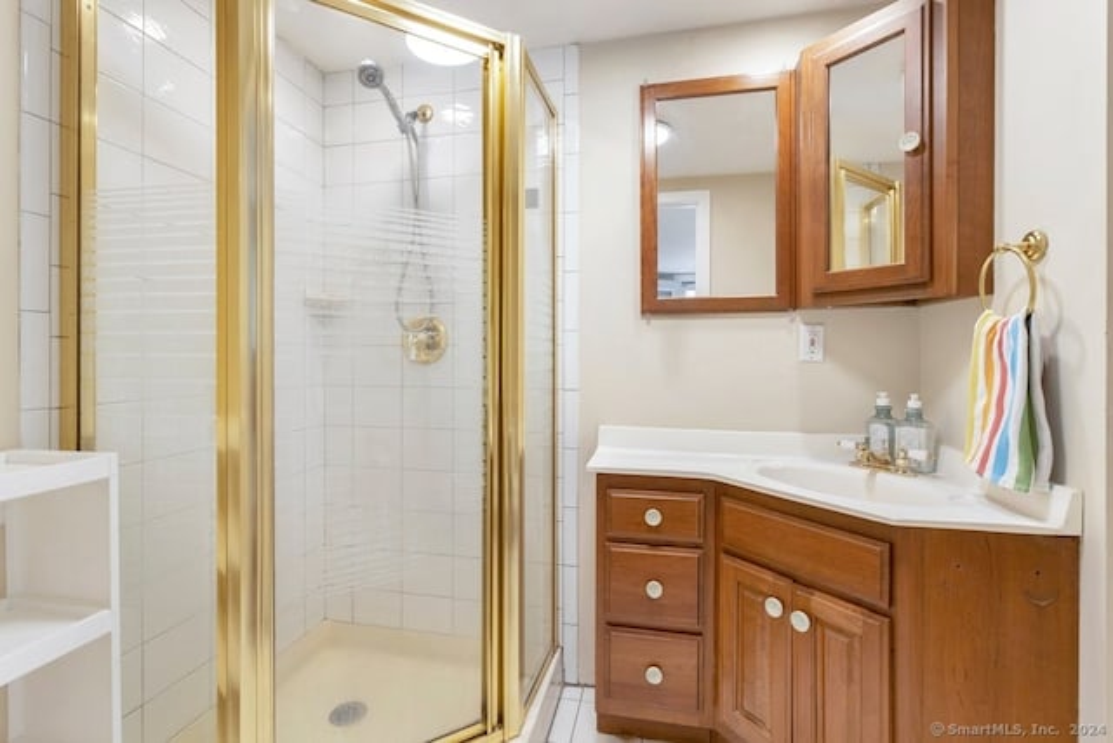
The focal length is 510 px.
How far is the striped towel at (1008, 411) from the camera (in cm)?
102.2
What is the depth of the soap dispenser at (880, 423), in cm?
148.5
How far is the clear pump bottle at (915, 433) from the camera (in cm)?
142.2
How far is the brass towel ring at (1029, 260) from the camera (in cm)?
106.2
